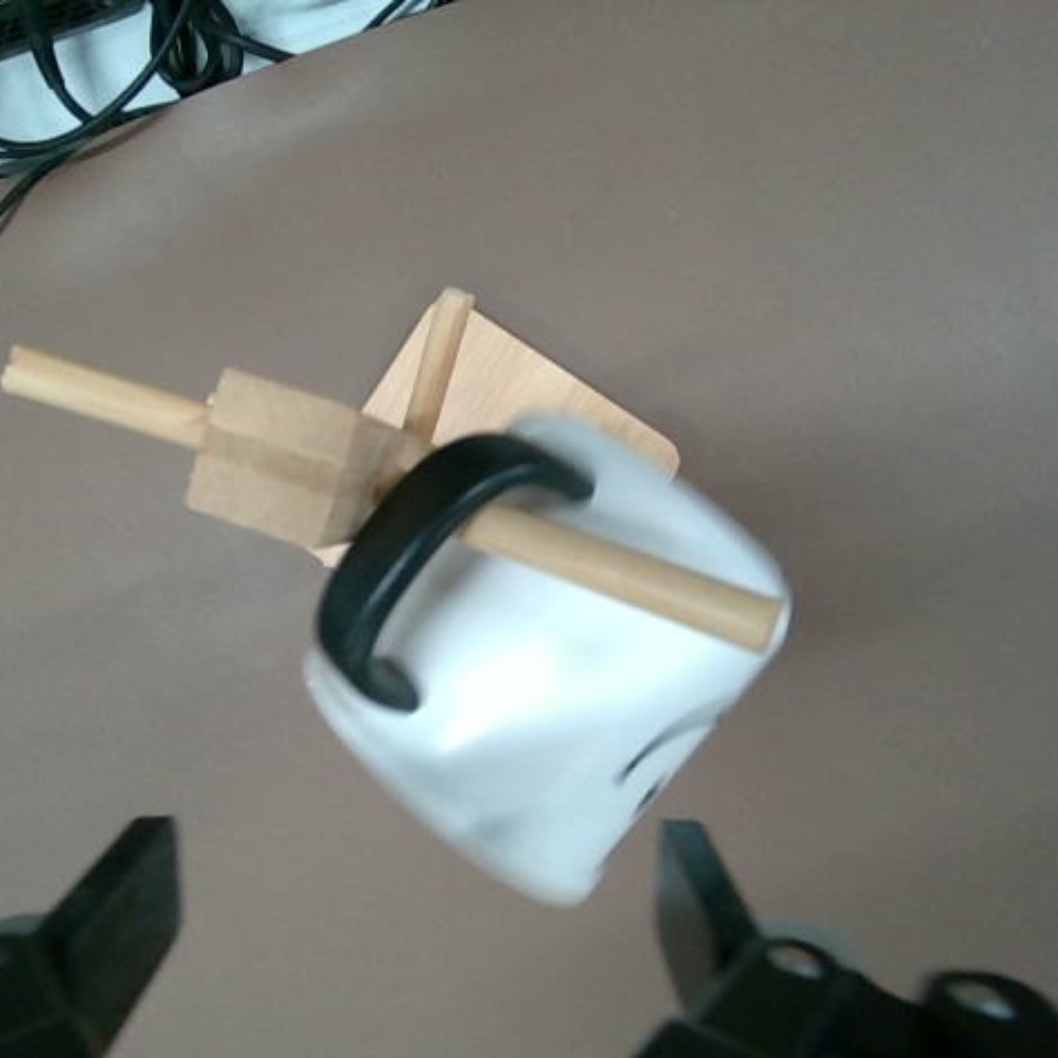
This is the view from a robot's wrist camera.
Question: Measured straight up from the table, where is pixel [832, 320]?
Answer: 0.0 in

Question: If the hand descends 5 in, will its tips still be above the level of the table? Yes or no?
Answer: yes

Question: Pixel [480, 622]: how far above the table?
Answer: 11.8 in

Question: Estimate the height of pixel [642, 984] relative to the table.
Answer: 0.0 in

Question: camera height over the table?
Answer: 19.0 in

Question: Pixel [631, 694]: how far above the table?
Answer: 11.6 in

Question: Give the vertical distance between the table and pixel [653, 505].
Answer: 11.7 in

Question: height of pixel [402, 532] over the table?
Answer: 12.6 in

